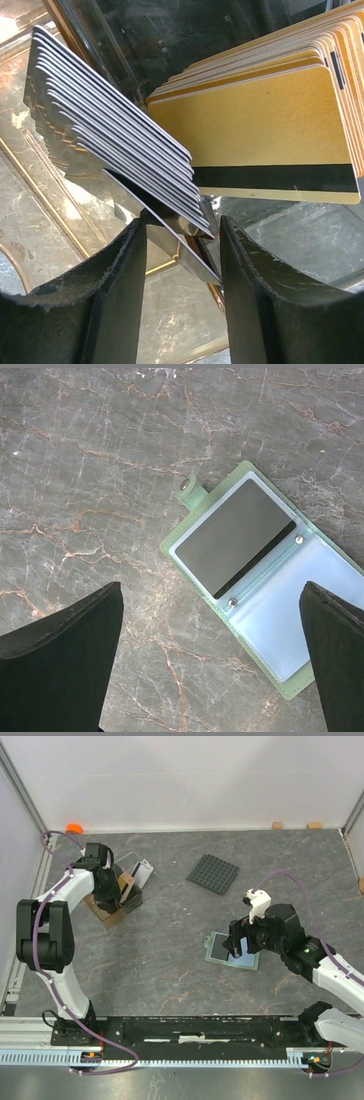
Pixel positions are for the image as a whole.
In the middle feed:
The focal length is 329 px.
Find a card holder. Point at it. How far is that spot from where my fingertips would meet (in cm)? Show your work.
Where the fingertips would meet: pixel (211, 587), depth ≈ 15.0 cm
Card holder: pixel (278, 576), depth ≈ 24.8 cm
Forward = object depth - fingertip depth = 24.8 - 15.0 = 9.8 cm
Right of the fingertips ≈ 4.9 cm
Down from the fingertips ≈ 0.3 cm
Distance = √(forward² + right² + down²) = √(9.8² + 4.9² + 0.3²) = 11.0 cm
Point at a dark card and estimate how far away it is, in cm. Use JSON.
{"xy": [236, 537], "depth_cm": 26.0}
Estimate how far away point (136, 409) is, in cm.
29.8
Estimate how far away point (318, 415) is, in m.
0.258
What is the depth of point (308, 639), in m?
0.139
